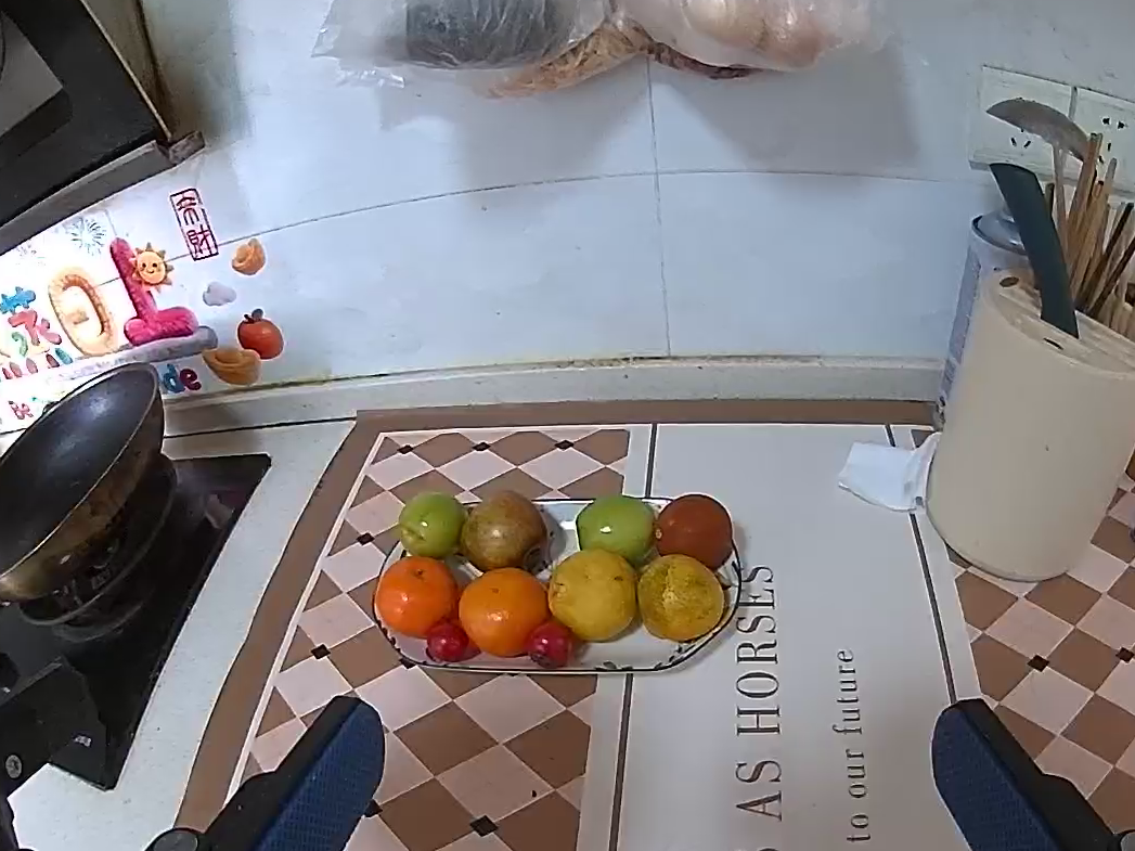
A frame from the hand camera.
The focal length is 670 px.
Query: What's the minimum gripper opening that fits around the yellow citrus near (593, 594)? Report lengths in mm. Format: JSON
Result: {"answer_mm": 58}
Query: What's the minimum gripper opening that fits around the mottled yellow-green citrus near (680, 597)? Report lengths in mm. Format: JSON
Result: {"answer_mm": 59}
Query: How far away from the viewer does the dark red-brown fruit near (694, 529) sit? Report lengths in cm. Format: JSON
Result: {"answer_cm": 46}
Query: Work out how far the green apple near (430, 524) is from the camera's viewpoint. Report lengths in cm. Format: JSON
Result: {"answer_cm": 48}
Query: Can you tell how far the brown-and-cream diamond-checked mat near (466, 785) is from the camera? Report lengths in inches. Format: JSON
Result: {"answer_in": 16}
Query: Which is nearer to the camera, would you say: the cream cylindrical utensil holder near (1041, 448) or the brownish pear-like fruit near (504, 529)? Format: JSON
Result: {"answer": "cream cylindrical utensil holder"}
